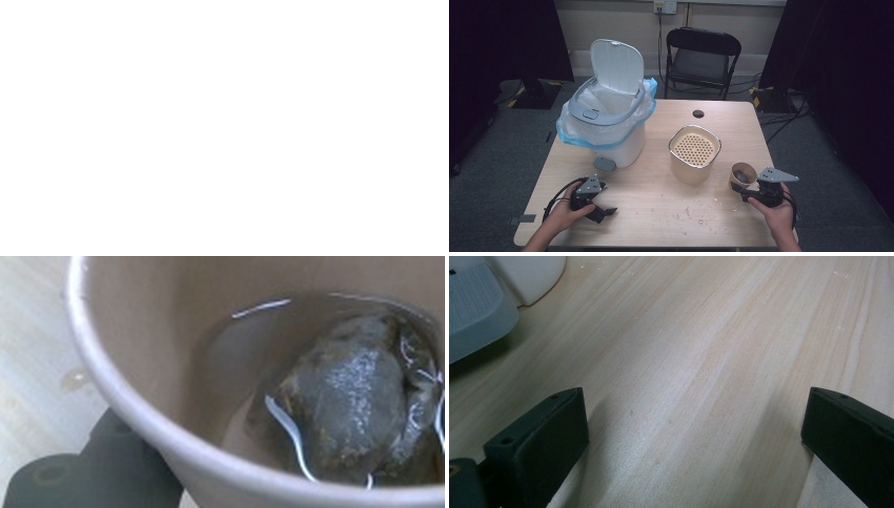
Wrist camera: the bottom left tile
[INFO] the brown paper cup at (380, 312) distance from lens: 119 mm
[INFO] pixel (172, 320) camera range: 92 mm
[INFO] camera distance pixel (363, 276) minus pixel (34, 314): -127 mm
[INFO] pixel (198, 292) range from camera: 98 mm
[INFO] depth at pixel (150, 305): 83 mm
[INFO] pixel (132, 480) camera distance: 73 mm
